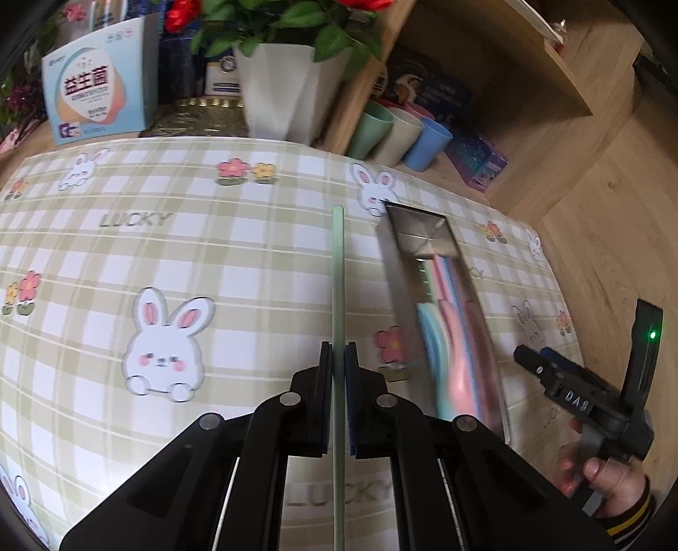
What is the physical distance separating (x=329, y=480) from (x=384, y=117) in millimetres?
484

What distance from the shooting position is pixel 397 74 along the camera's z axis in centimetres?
40.0

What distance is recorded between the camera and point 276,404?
75 millimetres

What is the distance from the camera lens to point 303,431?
6.9 cm

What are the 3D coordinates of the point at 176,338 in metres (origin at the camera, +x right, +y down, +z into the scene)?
(-0.129, 0.045, 0.178)

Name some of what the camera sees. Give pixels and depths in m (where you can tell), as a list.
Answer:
- checked tablecloth (254,263): 0.236 m
- green chopstick (338,271)

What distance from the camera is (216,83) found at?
0.417 meters

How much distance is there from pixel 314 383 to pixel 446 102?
0.713 m

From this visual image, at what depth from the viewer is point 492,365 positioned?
0.216 meters

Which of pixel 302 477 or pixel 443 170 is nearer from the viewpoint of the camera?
pixel 302 477

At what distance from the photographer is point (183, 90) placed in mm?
375

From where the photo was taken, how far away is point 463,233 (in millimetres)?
382

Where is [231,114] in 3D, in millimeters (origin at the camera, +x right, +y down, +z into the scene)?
(-210, -334, 411)

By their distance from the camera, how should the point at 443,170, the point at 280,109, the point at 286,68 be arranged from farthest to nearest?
the point at 443,170
the point at 280,109
the point at 286,68

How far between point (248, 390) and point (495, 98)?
31.96 inches

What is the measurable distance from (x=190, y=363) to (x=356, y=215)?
24.6 centimetres

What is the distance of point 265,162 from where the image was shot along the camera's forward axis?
0.312 meters

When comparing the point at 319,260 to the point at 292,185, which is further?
the point at 292,185
